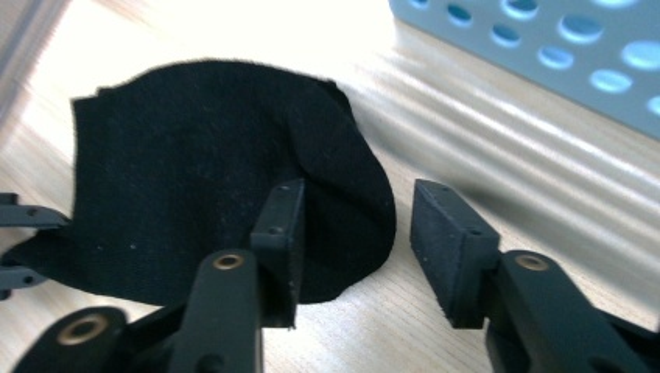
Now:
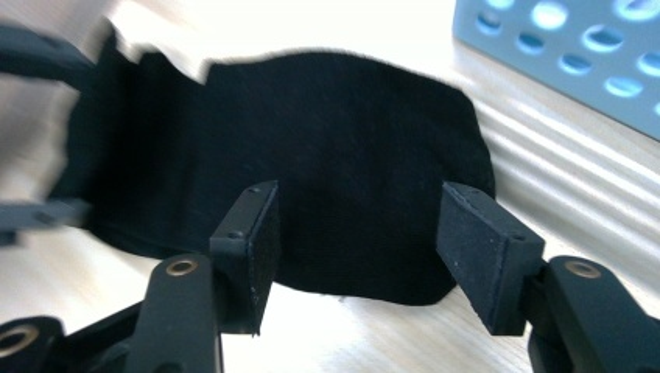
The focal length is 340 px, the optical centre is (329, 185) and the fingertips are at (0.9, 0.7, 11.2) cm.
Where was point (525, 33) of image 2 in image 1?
[451, 4]
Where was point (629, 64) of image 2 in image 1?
[552, 31]
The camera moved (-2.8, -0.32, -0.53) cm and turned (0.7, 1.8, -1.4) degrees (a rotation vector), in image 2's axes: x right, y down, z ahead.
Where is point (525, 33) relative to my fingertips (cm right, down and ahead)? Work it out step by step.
In image 1: (451, 4)
Lens distortion: small
Without the rotation = (451, 4) rotated by (-0.7, -1.8, 1.4) degrees = (443, 14)
Parallax in x = 443 - 525 = -82 px
Pixels from centre = 443 - 329 = 114 px
Depth = (focal length * move right - pixels from centre * move ahead) / parallax = (340 * (-2.8) - 114 * (-0.53)) / (-82) = (-952 - (-60.42)) / (-82) = -891.58 / (-82) = 10.9 cm
Right of the camera: about 6.4 cm
Down from the camera: about -5.0 cm
From the fingertips = (right, down, depth) - fingertips = (6.4, -5.0, 10.9) - (0.9, 0.7, 11.2) = (5.5, -5.7, -0.3) cm
Would closing now pinch that exact spot? no
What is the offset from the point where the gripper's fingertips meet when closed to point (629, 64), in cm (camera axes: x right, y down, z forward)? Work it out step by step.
In image 1: (552, 31)
Lens distortion: small
Without the rotation = (552, 31) rotated by (-0.7, -1.8, 1.4) degrees = (539, 44)
Parallax in x = 539 - 629 = -90 px
Pixels from centre = 539 - 329 = 210 px
Depth = (focal length * move right - pixels from centre * move ahead) / parallax = (340 * (-2.8) - 210 * (-0.53)) / (-90) = (-952 - (-111.3)) / (-90) = -840.7 / (-90) = 9.3 cm
Right of the camera = (x - centre x) * depth / focal length = (629 - 329) * 9.3 / 340 = 8.2 cm
Down from the camera = (y - centre y) * depth / focal length = (64 - 185) * 9.3 / 340 = -3.3 cm
From the fingertips = (right, down, depth) - fingertips = (8.2, -3.3, 9.3) - (0.9, 0.7, 11.2) = (7.3, -4.0, -1.9) cm
Would closing now pinch that exact spot? no
